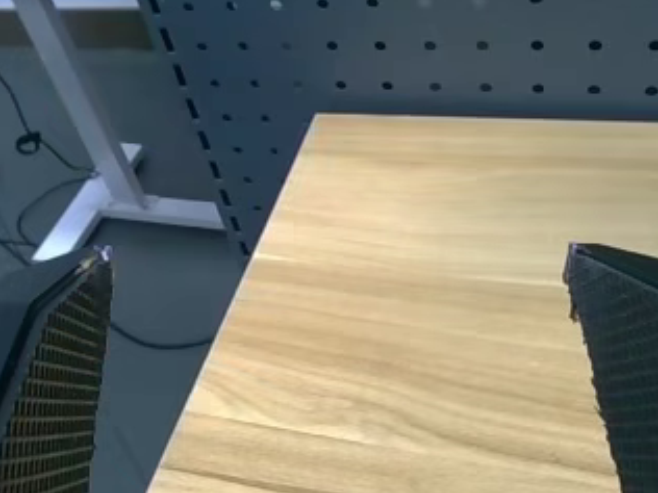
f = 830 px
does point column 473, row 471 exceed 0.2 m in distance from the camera yes
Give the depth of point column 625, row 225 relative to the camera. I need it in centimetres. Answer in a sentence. Seen from the camera, point column 625, row 225 lies at a depth of 33.5 cm.
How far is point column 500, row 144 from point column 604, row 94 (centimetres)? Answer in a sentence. The distance of point column 500, row 144 from point column 604, row 94 is about 5.1 cm.
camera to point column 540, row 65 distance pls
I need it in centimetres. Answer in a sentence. The z-distance from the camera to point column 540, row 65 is 37.1 cm.
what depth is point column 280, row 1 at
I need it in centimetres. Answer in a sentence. The range from the camera to point column 280, row 1 is 38.7 cm.
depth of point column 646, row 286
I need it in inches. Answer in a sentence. Point column 646, row 286 sits 3.5 in from the camera.
